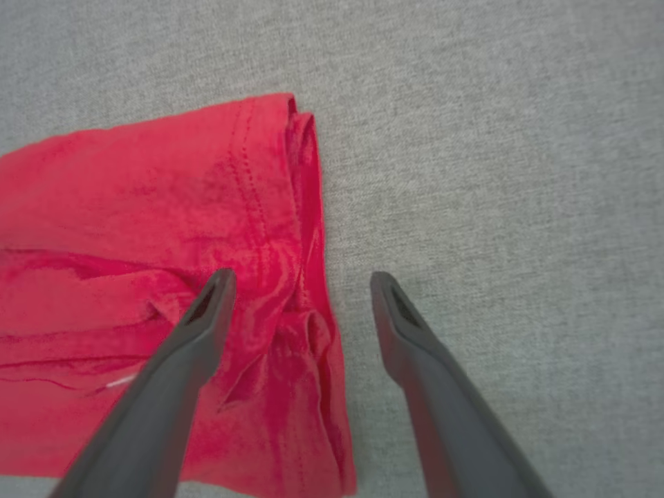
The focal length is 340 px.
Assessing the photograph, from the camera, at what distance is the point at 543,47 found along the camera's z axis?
12.2 centimetres

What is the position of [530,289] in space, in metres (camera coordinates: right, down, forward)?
(0.065, 0.013, 0.120)

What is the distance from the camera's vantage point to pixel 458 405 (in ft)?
0.225

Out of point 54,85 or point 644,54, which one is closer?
point 644,54

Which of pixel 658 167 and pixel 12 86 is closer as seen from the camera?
pixel 658 167

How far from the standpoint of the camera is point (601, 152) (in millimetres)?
119

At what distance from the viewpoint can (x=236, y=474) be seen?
13.0cm

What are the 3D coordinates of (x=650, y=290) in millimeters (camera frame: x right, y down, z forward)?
(101, 13, 117)

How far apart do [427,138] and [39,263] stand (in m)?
0.162

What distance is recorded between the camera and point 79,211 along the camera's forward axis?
0.112 metres

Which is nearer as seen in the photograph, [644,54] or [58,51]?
[644,54]

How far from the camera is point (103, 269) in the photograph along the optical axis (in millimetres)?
125

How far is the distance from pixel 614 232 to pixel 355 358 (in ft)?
0.309

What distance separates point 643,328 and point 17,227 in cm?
22.6

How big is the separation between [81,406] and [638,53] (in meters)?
0.249

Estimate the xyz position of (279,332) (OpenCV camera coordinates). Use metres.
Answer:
(-0.019, 0.030, 0.121)

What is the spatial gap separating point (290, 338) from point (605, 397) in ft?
0.349

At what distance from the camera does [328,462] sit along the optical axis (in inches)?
4.87

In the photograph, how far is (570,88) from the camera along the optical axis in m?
0.121

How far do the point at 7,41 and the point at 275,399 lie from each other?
0.216 meters

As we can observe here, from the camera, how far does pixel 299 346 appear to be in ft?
0.397
